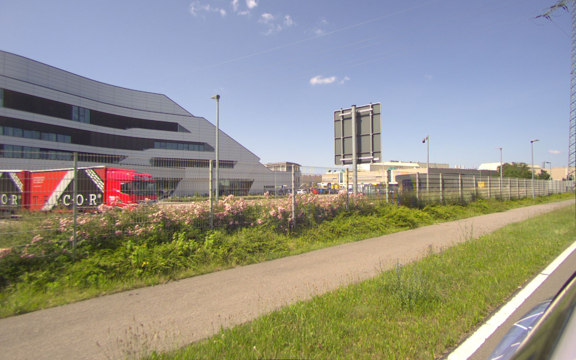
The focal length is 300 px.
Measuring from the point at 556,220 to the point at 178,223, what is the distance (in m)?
12.4

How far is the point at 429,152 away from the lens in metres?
20.0

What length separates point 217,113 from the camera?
37.9 feet

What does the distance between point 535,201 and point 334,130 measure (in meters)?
21.1

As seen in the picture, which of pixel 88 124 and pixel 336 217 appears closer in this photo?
pixel 336 217

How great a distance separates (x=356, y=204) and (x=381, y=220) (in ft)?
3.58

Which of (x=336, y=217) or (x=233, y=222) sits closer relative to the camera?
(x=233, y=222)

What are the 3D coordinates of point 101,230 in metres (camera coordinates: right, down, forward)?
(-3.26, 0.93, 5.32)

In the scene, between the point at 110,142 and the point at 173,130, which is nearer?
the point at 110,142

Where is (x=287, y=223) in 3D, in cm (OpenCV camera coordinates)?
(8, 126, 824)

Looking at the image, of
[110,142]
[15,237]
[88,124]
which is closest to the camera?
[15,237]

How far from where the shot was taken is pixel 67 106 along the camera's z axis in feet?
174

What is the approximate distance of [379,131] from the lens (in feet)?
38.4

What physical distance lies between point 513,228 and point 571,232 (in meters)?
1.47

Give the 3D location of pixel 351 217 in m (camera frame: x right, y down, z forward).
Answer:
(2.11, 1.21, 9.31)

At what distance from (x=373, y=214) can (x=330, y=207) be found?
1.66 metres

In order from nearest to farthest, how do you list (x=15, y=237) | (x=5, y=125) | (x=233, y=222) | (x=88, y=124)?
(x=15, y=237)
(x=233, y=222)
(x=5, y=125)
(x=88, y=124)

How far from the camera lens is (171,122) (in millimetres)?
68739

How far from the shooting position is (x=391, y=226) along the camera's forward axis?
32.0 feet

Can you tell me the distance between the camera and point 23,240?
5058 millimetres

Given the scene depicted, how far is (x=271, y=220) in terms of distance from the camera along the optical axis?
7.60 meters

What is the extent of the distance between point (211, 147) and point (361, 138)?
65032 millimetres

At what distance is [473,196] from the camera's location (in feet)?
57.4
